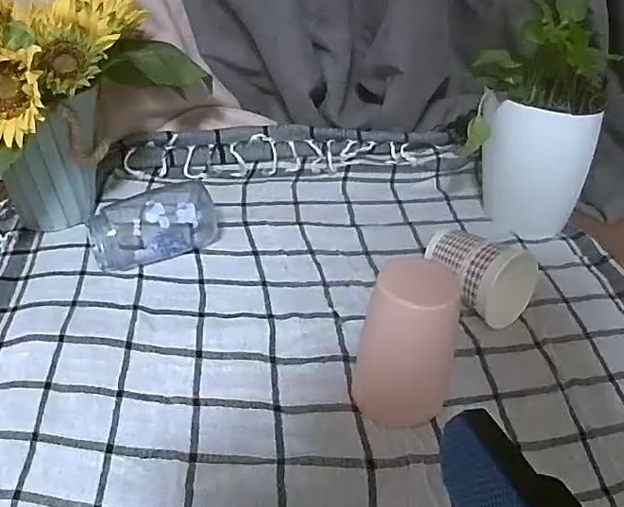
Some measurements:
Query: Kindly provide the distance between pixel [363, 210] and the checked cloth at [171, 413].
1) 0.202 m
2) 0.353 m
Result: 2) 0.353 m
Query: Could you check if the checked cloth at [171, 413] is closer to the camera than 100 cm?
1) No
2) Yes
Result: 2) Yes
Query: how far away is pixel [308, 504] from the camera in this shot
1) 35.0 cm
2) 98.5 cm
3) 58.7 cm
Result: 1) 35.0 cm
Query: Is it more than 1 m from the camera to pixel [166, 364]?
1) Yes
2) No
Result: 2) No
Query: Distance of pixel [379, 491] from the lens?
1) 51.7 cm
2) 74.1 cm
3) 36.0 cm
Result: 3) 36.0 cm
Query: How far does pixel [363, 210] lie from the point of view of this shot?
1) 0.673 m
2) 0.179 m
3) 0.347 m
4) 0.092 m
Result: 1) 0.673 m
